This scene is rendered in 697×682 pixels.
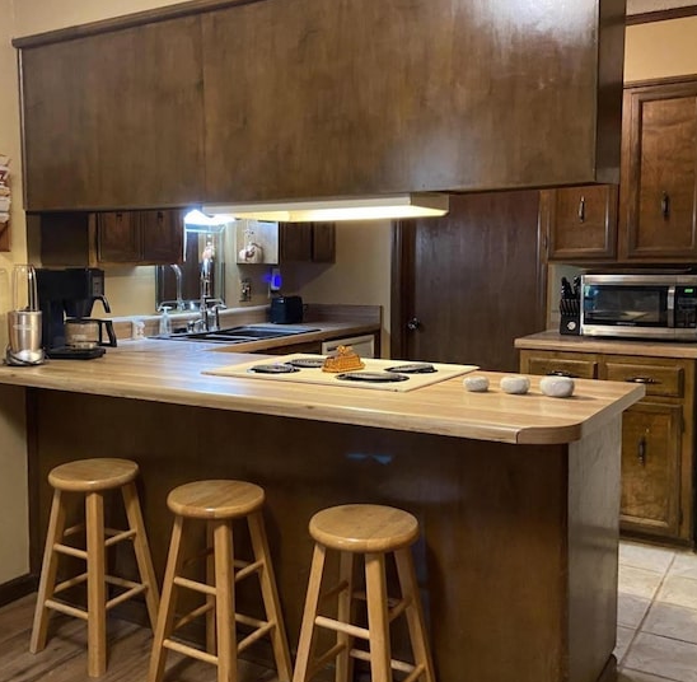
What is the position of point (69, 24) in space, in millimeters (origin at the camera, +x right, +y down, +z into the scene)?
(-1034, -1170, 2825)

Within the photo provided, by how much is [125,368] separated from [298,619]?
107 cm

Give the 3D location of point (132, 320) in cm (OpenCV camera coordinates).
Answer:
(-110, -11, 392)

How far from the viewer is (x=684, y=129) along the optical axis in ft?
12.1

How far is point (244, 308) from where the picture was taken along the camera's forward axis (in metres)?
4.92

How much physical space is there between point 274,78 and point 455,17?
24.1 inches

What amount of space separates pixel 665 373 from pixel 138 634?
2.53 metres

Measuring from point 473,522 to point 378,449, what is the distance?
1.15ft

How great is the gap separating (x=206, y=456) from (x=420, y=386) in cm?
82

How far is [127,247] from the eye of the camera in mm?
3398

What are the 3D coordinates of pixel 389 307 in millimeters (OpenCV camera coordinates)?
(274, -224, 5108)

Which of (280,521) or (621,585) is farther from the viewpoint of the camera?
(621,585)

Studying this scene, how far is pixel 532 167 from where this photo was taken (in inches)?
79.9

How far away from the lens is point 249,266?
5023 mm

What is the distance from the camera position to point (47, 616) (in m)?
2.66

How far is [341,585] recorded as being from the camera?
2158 mm

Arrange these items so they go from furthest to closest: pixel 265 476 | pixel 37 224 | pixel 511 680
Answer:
pixel 37 224 → pixel 265 476 → pixel 511 680

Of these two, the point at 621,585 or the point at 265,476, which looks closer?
the point at 265,476

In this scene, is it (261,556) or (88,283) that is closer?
(261,556)

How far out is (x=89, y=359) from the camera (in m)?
3.00

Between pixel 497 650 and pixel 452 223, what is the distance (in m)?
3.15

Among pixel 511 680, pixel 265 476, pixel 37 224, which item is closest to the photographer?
pixel 511 680

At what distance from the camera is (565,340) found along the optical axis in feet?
12.8
